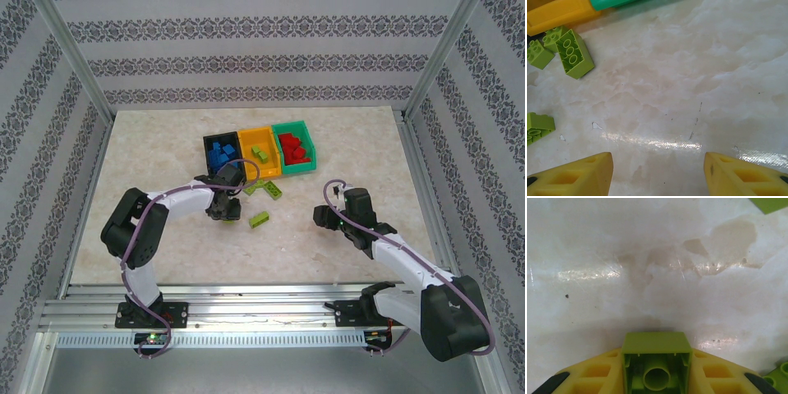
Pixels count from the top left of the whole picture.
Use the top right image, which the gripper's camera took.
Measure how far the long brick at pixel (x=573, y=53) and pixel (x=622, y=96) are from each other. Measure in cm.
My estimate is 9.1 cm.
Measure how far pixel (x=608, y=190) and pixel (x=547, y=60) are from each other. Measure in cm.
My estimate is 24.5 cm.
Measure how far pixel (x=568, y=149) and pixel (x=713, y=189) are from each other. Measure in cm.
My estimate is 18.1 cm.
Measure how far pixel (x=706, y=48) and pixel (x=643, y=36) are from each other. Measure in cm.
My estimate is 8.4 cm.
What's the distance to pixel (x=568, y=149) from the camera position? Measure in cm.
I'd say 19.7 cm.
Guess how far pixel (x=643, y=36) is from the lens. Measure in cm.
Looks like 20.7 cm.
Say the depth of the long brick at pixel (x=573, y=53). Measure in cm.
Roughly 21.0 cm.
